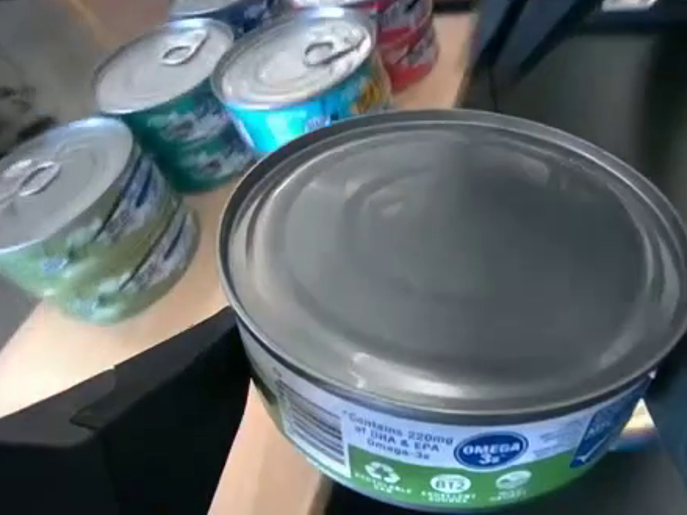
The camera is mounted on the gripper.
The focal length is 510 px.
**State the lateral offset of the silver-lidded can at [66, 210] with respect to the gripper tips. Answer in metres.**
left by 0.154

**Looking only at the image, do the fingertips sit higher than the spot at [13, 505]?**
yes

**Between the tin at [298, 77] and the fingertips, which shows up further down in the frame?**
the fingertips

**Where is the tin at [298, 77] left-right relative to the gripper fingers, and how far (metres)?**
left by 0.057

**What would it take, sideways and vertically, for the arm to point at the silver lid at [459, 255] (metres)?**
right by 0.000, then up by 0.022

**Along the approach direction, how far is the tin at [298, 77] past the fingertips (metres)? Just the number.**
0.149

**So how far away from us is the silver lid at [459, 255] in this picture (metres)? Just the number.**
0.088

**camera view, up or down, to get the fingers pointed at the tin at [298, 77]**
up

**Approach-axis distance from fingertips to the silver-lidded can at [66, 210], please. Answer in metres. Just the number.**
0.112

